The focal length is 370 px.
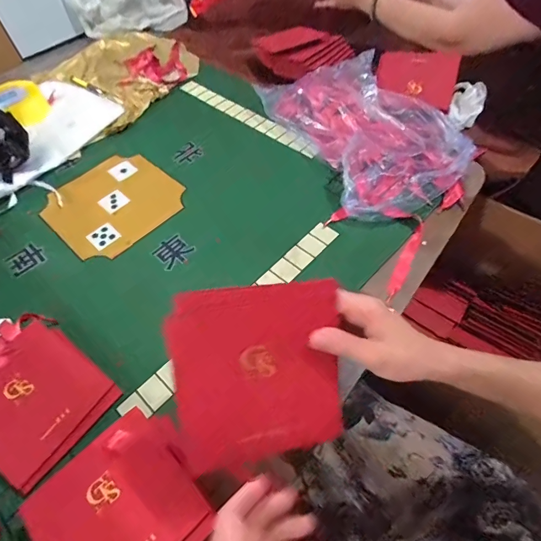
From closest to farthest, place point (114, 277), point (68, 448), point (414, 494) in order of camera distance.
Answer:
point (68, 448)
point (414, 494)
point (114, 277)

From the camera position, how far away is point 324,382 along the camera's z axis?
0.328 metres

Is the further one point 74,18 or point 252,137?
point 74,18

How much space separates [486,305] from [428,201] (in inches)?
12.53

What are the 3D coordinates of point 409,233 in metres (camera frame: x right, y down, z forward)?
(0.224, -0.060, 0.588)

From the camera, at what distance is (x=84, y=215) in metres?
0.639

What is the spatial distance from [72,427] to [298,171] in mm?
522

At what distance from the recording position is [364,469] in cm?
52.7

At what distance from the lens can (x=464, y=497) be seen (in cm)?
46.6

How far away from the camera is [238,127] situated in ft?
2.491

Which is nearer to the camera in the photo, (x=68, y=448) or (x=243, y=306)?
(x=243, y=306)

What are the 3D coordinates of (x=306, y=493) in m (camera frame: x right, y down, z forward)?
(0.053, 0.325, 0.534)

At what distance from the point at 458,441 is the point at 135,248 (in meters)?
0.596

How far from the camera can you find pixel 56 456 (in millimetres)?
431

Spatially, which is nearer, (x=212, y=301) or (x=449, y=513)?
(x=212, y=301)

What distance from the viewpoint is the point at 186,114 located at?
80.7cm

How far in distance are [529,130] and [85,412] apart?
1.062 metres

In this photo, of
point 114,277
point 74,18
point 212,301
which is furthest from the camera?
point 74,18

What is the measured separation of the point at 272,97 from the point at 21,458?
72.9 cm

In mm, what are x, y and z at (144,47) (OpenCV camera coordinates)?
(-327, -581, 956)

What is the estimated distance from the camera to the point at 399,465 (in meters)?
0.507

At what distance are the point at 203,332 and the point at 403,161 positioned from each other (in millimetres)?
453

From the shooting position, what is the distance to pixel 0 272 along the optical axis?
0.580m
